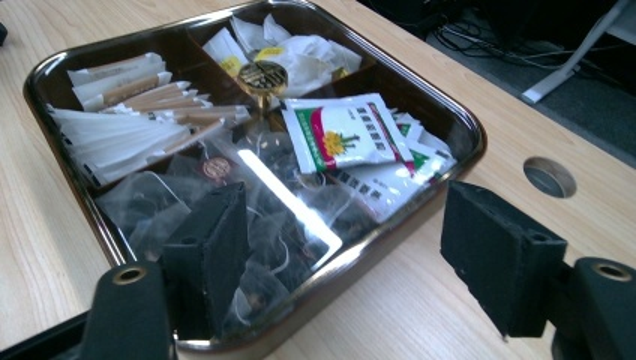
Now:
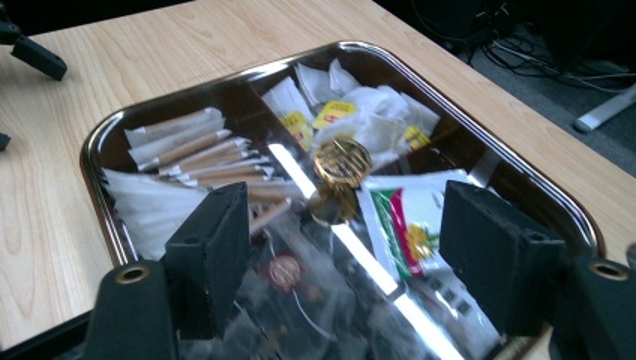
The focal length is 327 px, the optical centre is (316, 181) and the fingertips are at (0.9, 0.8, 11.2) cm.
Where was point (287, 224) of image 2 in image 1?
[220, 136]
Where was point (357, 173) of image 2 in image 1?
[275, 84]
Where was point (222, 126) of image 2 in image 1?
[163, 69]
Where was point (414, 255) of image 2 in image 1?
[329, 153]
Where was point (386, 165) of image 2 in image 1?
[310, 92]
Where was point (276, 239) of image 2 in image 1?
[210, 147]
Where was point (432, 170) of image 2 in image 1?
[351, 94]
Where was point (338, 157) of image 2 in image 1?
[259, 75]
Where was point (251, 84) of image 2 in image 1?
[188, 33]
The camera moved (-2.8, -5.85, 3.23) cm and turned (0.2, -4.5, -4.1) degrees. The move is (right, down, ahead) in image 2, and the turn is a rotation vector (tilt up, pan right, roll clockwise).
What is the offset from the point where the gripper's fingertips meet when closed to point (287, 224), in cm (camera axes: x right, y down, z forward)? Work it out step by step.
In image 1: (220, 136)
Lens distortion: small
With the camera's turn undone = (220, 136) rotated by (-0.2, 4.5, 4.1) degrees = (251, 132)
Shift in y = 132 − 224 = -92 px
Pixels from centre = 132 − 181 = -49 px
Depth = (focal length × move down − pixels from centre × move ahead) ÷ shift = (327 × (-5.85) − (-49) × 3.23) ÷ (-92) = (-1912.95 − (-158.27)) ÷ (-92) = -1754.68 ÷ (-92) = 19.1 cm
Right of the camera = (x − centre x) × depth ÷ focal length = (287 − 316) × 19.1 ÷ 327 = -1.7 cm
Down from the camera = (y − centre y) × depth ÷ focal length = (224 − 181) × 19.1 ÷ 327 = 2.5 cm
Offset = (right, down, depth) − fingertips = (-1.7, 2.5, 19.1) − (0.9, 0.8, 11.2) = (-2.6, 1.7, 7.9) cm
Would closing now pinch that exact spot? no
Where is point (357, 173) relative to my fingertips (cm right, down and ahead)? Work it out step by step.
In image 1: (275, 84)
Lens distortion: small
With the camera's turn undone = (275, 84) rotated by (-0.2, 4.5, 4.1) degrees = (308, 84)
Shift in y = 84 − 173 = -89 px
Pixels from centre = 84 − 181 = -97 px
Depth = (focal length × move down − pixels from centre × move ahead) ÷ shift = (327 × (-5.85) − (-97) × 3.23) ÷ (-89) = (-1912.95 − (-313.31)) ÷ (-89) = -1599.64 ÷ (-89) = 18.0 cm
Right of the camera = (x − centre x) × depth ÷ focal length = (357 − 316) × 18.0 ÷ 327 = 2.3 cm
Down from the camera = (y − centre y) × depth ÷ focal length = (173 − 181) × 18.0 ÷ 327 = -0.4 cm
Offset = (right, down, depth) − fingertips = (2.3, -0.4, 18.0) − (0.9, 0.8, 11.2) = (1.4, -1.2, 6.8) cm
Would closing now pinch that exact spot? no
